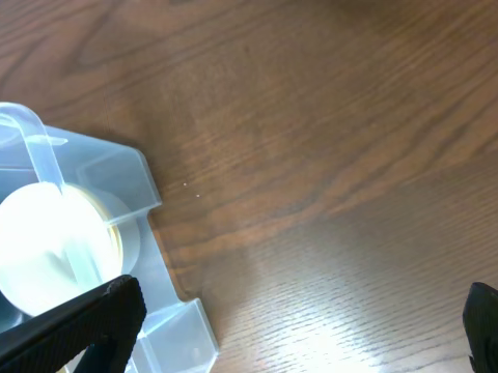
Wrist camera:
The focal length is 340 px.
Prompt: Where does the container at <3, 171> sit, left or right, with respect to the gripper?
Response: Left.

Prompt: Distance from the jaw tips to the container at <3, 171> along the approach axis? I need it in millimetres.
Response: 259 mm.

